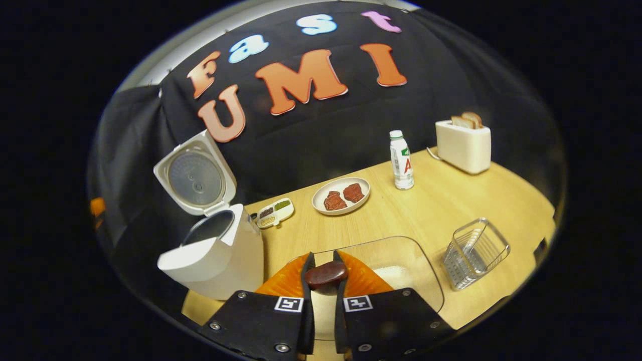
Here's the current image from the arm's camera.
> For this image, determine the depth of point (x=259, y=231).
About 42.9 centimeters.
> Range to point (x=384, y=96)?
About 63.8 centimeters.
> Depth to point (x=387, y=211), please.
About 40.7 centimeters.
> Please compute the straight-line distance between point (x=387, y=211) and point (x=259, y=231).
About 37.4 centimeters.
